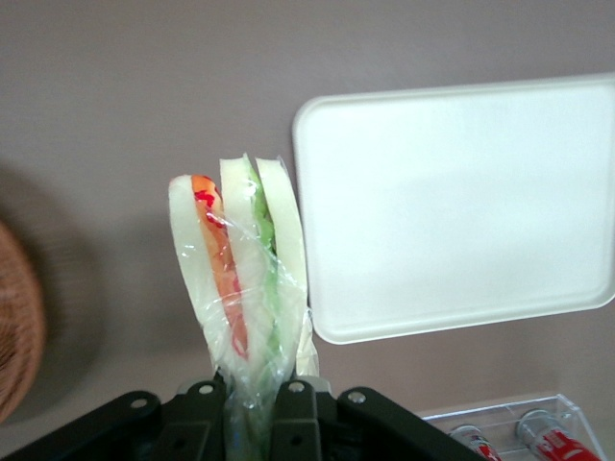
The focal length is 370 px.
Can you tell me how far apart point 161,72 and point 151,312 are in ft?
0.807

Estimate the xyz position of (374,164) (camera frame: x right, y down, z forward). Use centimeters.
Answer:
(6.8, -7.5, 39.4)

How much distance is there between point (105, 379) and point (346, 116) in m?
0.386

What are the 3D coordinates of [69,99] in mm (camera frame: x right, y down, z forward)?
(-229, -130, 352)

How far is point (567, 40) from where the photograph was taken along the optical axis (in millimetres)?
392

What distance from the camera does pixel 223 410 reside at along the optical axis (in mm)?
111

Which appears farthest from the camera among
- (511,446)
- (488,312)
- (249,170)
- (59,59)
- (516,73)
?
(511,446)

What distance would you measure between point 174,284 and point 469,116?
362 millimetres

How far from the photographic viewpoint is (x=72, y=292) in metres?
0.386

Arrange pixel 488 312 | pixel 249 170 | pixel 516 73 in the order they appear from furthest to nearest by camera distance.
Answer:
pixel 488 312 → pixel 516 73 → pixel 249 170

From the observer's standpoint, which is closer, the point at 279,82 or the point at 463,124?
the point at 279,82

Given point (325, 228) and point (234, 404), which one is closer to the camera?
point (234, 404)

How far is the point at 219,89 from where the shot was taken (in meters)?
0.366

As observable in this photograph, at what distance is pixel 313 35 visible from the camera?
1.197 feet

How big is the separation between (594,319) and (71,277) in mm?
608

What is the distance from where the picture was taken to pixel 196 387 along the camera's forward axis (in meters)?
0.116

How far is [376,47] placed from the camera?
0.373 metres

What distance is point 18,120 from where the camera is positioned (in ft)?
1.152

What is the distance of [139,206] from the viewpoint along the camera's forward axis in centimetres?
37.9

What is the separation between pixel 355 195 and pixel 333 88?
4.35 inches

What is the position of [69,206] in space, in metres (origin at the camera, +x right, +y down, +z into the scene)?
(-0.241, -0.029, 0.370)

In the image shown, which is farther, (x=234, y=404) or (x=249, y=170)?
(x=249, y=170)

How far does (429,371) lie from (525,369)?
0.126 meters
